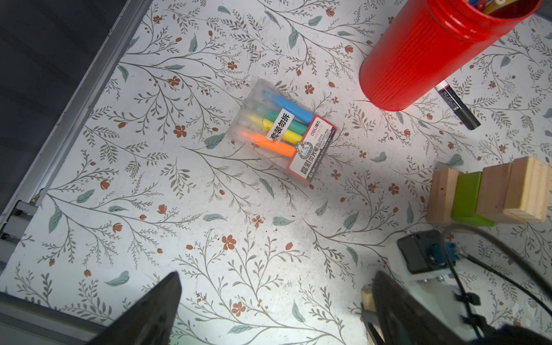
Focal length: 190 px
Lateral offset, tool tip to the tower at pixel (484, 194)?
a: 0.259 metres to the left
b: 0.259 metres to the right
b
Under 0.15 metres from my fingertips to the highlighter pack at pixel (284, 134)?
a: Yes
b: No
b
